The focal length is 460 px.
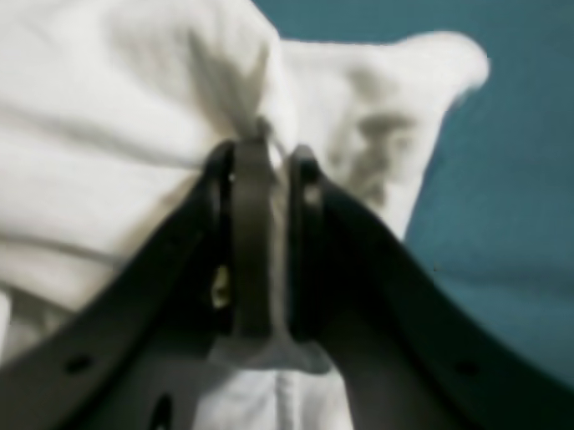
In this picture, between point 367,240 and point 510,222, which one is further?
point 510,222

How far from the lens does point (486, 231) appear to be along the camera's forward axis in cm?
16.0

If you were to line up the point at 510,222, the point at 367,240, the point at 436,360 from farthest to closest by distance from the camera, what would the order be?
the point at 510,222
the point at 367,240
the point at 436,360

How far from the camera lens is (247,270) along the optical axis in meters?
0.097

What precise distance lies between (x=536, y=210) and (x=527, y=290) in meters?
0.027

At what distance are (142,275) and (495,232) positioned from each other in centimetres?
12.7

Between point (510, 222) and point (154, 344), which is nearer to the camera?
point (154, 344)

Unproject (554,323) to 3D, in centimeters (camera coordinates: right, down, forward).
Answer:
(8.9, 3.6, 15.5)

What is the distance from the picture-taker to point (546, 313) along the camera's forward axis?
15.6 centimetres

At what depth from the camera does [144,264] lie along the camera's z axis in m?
0.078

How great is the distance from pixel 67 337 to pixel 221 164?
2.08 inches

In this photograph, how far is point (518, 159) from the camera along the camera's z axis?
0.526 ft

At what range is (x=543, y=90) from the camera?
16.1cm

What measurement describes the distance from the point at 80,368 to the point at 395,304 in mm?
44

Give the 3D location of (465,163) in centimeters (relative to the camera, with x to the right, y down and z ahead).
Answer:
(6.2, -1.8, 16.2)

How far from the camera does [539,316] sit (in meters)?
0.156

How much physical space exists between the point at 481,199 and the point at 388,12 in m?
0.076

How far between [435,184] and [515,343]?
0.059 metres

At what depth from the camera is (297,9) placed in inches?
6.72

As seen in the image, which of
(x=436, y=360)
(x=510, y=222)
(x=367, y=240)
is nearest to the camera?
(x=436, y=360)

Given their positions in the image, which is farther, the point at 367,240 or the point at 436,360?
the point at 367,240

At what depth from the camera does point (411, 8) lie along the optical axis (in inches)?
6.59

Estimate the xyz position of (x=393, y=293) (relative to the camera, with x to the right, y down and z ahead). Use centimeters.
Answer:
(1.6, 1.2, 7.0)
